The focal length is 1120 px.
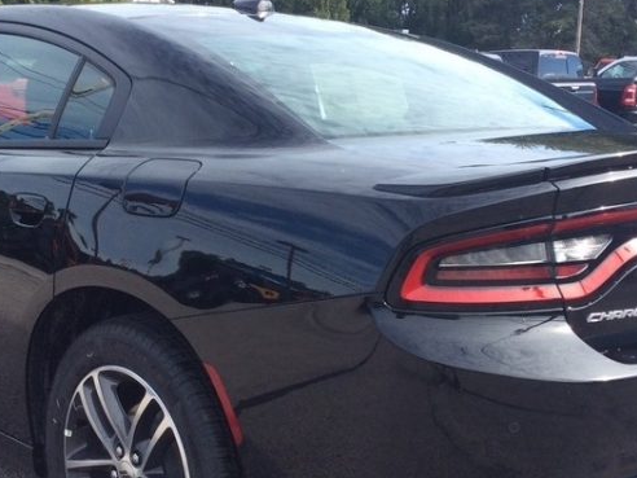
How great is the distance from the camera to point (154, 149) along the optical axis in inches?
112

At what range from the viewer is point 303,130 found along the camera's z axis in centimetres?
280

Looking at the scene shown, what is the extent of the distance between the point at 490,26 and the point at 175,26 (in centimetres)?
5818

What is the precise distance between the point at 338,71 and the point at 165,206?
884mm

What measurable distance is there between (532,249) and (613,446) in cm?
43

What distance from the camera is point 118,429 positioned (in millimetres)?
2758

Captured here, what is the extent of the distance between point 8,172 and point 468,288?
1.46 m

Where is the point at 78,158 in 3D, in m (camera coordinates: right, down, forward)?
(-0.64, -0.21, 2.96)

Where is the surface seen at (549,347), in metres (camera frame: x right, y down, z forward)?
(0.46, 0.22, 2.23)

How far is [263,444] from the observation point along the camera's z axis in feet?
7.90

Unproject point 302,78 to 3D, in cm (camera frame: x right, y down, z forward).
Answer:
(-5, -45, 314)

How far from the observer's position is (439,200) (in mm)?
2254

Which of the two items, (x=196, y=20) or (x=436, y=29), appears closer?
(x=196, y=20)

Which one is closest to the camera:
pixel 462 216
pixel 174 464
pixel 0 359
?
pixel 462 216

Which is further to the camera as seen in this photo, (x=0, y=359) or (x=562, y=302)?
(x=0, y=359)

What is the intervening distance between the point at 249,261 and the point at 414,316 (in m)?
0.42

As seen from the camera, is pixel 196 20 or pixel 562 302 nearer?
pixel 562 302

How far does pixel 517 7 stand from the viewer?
59764mm

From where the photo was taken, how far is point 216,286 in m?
2.48

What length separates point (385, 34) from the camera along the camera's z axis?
155 inches

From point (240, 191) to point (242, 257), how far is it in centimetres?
17

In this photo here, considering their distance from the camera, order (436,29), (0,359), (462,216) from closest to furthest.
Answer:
(462,216), (0,359), (436,29)

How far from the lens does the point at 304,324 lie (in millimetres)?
2323
